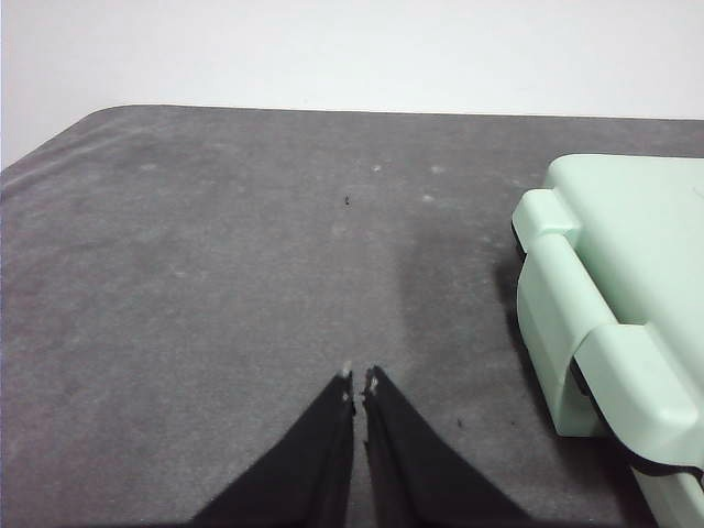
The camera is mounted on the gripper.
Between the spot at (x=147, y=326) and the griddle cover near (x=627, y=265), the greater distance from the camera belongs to the spot at (x=147, y=326).
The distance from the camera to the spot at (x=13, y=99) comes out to 66.7 centimeters.
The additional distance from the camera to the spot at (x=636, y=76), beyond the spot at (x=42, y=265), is 30.0 centimeters.
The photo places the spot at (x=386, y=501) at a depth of 9.5 centimeters.
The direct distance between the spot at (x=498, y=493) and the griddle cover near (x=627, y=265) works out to 18.6 centimeters.
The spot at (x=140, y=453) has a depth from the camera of 23.4 centimeters.
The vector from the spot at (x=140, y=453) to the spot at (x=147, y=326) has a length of 9.4 centimeters.
